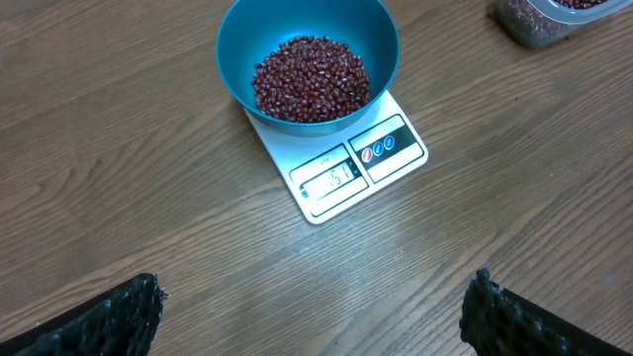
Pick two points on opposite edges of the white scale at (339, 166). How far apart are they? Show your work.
Actual size ≈ 15.1 cm
Edge pixels: (279, 170), (396, 104)
Size in pixels = √((396 − 279)² + (170 − 104)²) = 134 px
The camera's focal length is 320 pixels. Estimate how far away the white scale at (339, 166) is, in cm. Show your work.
Depth = focal length × actual size / size in pixels = 320 × 15.1 / 134 = 36.1 cm
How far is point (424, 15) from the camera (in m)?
0.431
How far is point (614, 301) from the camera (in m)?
0.321
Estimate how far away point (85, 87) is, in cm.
39.6
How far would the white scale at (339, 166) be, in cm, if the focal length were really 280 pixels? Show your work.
Depth = focal length × actual size / size in pixels = 280 × 15.1 / 134 = 31.6 cm
